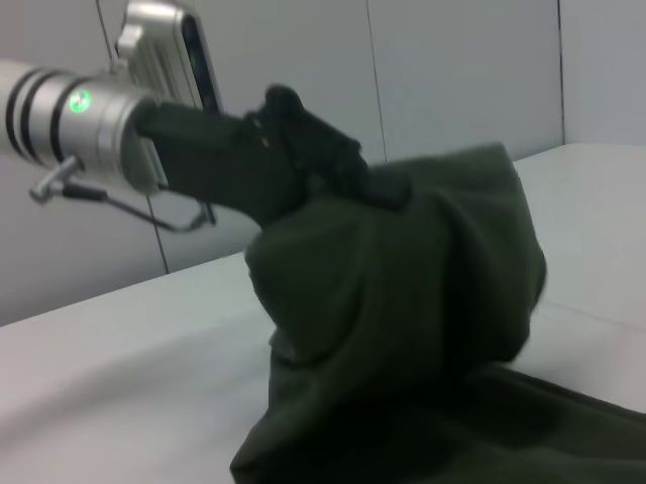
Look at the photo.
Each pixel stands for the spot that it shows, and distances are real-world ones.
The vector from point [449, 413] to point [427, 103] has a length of 0.721 m.
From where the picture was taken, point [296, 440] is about 0.376 m away.
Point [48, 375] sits 0.565 m from the camera.
